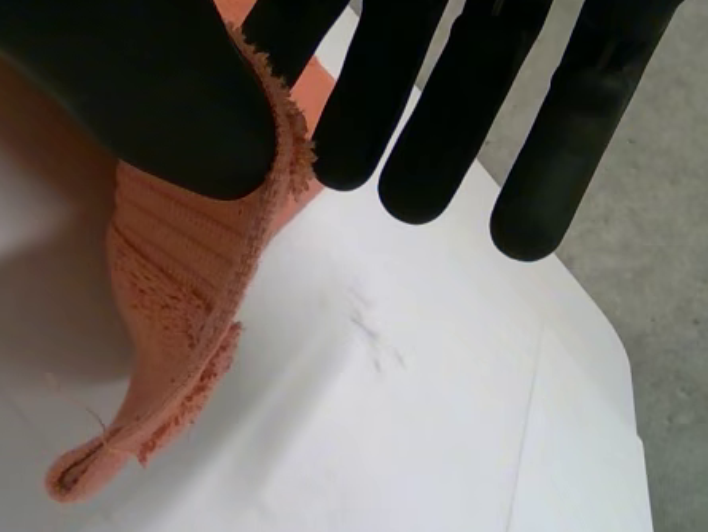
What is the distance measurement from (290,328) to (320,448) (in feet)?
0.167

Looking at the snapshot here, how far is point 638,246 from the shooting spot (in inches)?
24.57

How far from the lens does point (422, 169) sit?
0.131 meters

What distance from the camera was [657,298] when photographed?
25.06 inches

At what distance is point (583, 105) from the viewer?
11.7 centimetres

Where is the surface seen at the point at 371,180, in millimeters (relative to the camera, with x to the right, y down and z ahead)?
(11, -55, 403)

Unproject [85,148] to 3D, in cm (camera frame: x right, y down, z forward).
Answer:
(-10.1, -4.4, 23.1)

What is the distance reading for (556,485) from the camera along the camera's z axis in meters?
0.350

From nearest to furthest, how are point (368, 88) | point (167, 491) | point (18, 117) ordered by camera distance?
point (368, 88), point (167, 491), point (18, 117)

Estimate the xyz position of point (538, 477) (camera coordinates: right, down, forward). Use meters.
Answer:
(0.098, 0.112, 0.341)

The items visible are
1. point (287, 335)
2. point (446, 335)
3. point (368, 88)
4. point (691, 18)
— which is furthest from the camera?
point (691, 18)

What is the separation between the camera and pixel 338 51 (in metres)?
0.511

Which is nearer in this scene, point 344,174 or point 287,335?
point 344,174

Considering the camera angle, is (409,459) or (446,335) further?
(446,335)

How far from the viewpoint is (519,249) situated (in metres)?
0.123

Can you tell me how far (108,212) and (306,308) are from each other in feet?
0.307

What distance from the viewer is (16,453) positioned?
155 mm

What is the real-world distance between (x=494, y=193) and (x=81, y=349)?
488 mm

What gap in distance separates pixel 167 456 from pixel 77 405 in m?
0.031

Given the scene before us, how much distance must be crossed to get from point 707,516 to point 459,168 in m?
0.740

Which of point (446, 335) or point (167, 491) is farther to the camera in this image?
point (446, 335)

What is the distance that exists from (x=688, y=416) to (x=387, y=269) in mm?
486

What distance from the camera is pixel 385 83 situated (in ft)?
0.437
